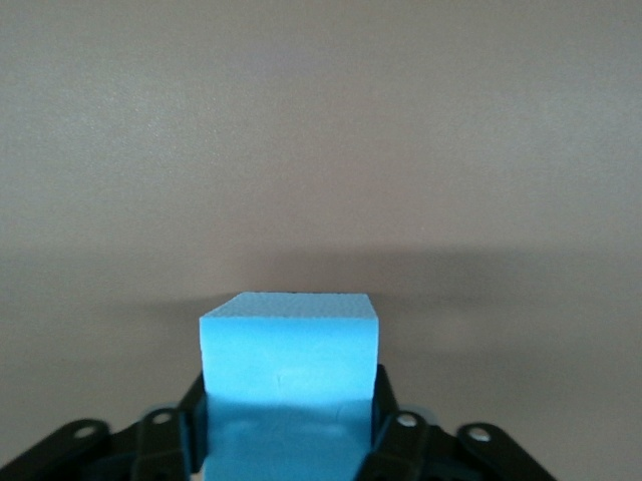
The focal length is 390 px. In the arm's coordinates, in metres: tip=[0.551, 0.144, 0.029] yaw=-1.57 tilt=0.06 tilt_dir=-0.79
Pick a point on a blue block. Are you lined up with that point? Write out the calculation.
Blue block: at (291, 358)
Going straight down, the gripper lands at: (297, 383)
Error right in the picture ≈ -0.001 m
Error up in the picture ≈ 0.025 m
Picture right, in the arm's axes = (cos(yaw), sin(yaw)) = (cos(-1.57), sin(-1.57)) = (0.001, -1.000)
Picture up, in the arm's axes = (-sin(yaw), cos(yaw)) = (1.000, 0.001)
Move = error right × picture right + error up × picture up = -0.001 × (0.001, -1.000) + 0.025 × (1.000, 0.001) = (0.025, 0.001) m
Goal = tip + move = (0.551, 0.144) + (0.025, 0.001) = (0.576, 0.145) m
Length of the move = √(0.025² + 0.001²) = 0.025 m
Lined up (within 0.02 m)? 0.025 ≥ 0.02, so no
